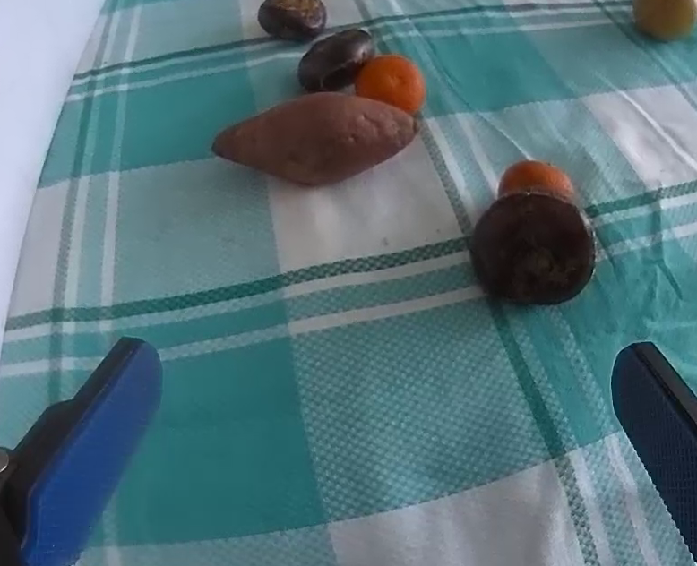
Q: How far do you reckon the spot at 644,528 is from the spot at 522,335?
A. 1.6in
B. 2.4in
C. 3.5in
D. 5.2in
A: C.
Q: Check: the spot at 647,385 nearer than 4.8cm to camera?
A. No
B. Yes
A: A.
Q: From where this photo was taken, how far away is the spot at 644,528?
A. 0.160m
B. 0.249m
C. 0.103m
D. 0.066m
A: A.
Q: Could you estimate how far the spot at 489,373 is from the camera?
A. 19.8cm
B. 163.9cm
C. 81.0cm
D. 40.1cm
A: A.
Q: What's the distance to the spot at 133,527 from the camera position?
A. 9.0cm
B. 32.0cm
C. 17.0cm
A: C.
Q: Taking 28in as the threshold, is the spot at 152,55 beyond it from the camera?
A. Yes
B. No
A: B.
